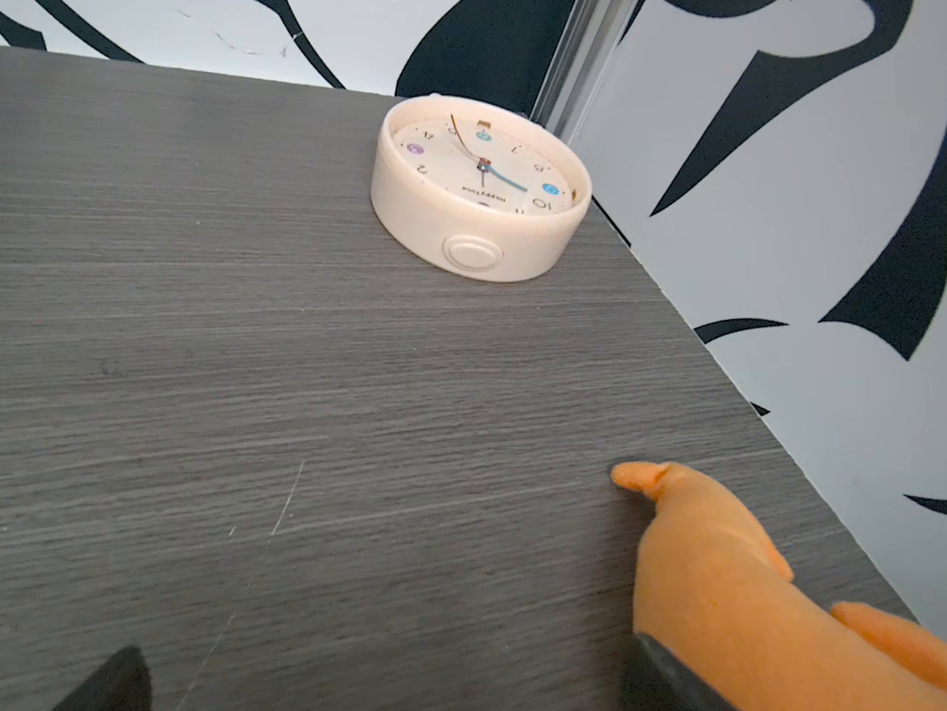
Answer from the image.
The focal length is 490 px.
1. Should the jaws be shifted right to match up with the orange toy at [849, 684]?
Yes
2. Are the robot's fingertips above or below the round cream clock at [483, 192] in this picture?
The robot's fingertips appear below the round cream clock at [483, 192] in the picture.
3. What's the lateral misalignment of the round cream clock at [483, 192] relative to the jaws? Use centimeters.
About 4.3 centimeters right, I think.
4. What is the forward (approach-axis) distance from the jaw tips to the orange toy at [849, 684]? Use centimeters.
The orange toy at [849, 684] is 0.9 centimeters ahead.
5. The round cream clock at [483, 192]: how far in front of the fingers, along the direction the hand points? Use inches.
8.8 inches along the approach axis.
